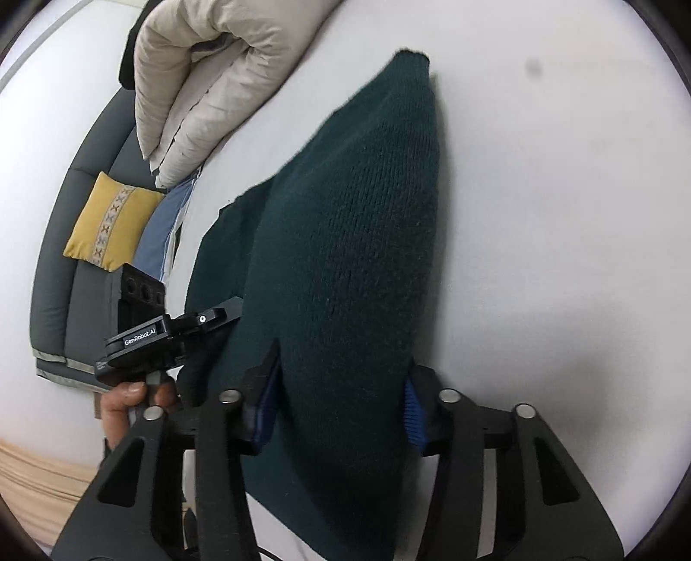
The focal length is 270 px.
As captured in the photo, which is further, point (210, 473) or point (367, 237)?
point (367, 237)

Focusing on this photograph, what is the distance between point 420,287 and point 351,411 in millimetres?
56

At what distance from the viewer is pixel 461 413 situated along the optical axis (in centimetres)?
7.1

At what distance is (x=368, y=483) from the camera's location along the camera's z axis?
89mm

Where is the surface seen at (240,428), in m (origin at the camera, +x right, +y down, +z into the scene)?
(-0.031, 0.045, 0.069)

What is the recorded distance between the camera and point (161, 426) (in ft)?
0.200

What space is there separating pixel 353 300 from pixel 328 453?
6.4cm

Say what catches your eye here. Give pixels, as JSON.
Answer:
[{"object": "grey sofa", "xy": [60, 268]}, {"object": "white bed sheet", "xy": [561, 216]}]

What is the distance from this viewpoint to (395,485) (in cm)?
9.0

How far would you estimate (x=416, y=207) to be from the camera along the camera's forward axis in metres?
0.101

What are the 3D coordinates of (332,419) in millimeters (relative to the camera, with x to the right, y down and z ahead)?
(-4, 54, 96)

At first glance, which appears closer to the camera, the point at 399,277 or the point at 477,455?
the point at 477,455

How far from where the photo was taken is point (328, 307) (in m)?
0.100

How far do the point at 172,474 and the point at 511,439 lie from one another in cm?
10.3

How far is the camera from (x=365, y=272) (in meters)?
0.098

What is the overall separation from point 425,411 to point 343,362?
0.036 meters

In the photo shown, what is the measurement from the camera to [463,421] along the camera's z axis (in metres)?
0.068
